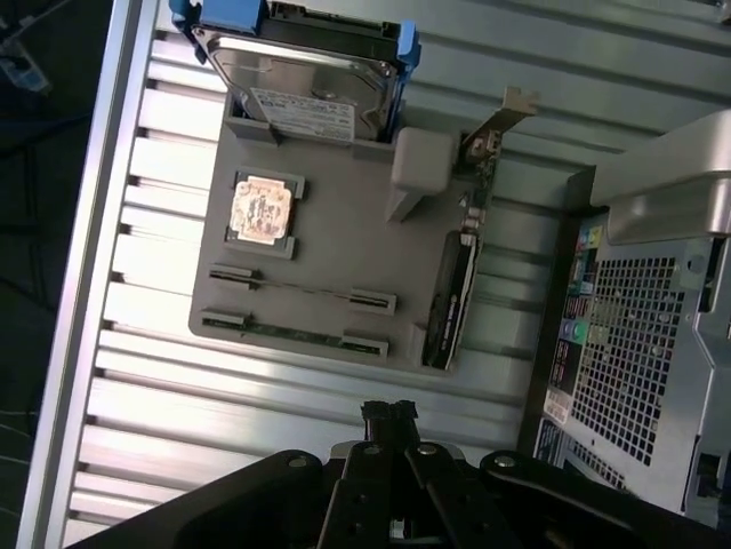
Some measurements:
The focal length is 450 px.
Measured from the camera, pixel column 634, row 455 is 24 centimetres away.
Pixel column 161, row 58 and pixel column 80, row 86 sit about 108 centimetres from each other.
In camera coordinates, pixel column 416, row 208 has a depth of 36 centimetres.
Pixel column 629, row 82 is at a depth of 37 centimetres.
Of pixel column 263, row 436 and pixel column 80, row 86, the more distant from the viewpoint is pixel column 80, row 86.
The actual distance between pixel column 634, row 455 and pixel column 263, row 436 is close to 26 centimetres.
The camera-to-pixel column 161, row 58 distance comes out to 36 centimetres.
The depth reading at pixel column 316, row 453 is 37 centimetres.
